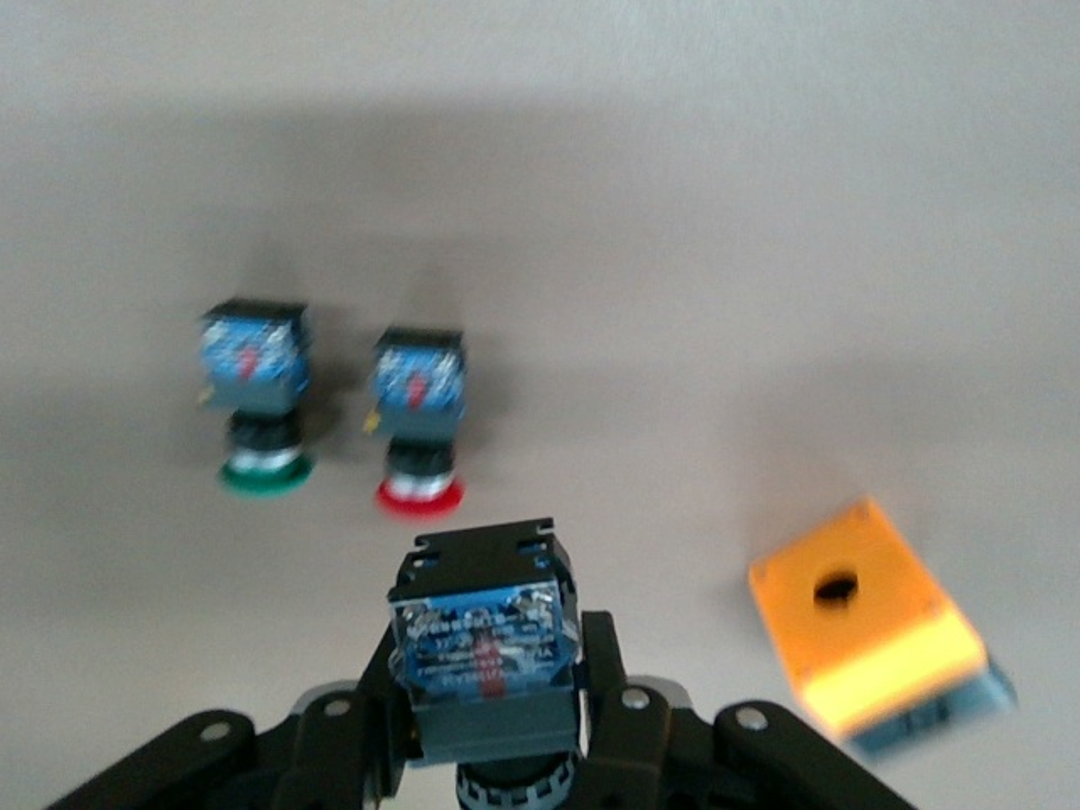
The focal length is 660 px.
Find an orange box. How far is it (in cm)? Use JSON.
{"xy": [871, 642], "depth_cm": 26.7}
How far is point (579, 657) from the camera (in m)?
0.136
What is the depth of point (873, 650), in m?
0.264
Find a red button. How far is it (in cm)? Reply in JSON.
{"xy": [415, 414], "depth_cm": 27.0}
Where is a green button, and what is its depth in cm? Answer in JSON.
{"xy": [255, 397], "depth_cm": 26.7}
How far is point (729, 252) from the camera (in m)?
0.265
